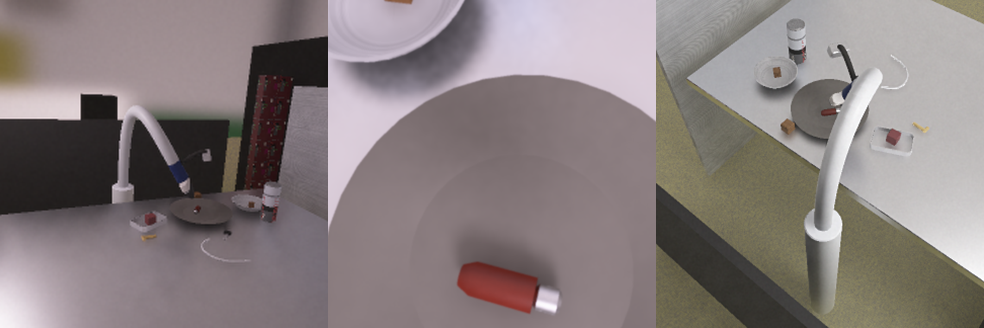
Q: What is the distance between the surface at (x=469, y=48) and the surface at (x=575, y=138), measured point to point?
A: 99 mm
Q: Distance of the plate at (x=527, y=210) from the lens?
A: 200 mm
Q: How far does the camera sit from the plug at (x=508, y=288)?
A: 174 mm
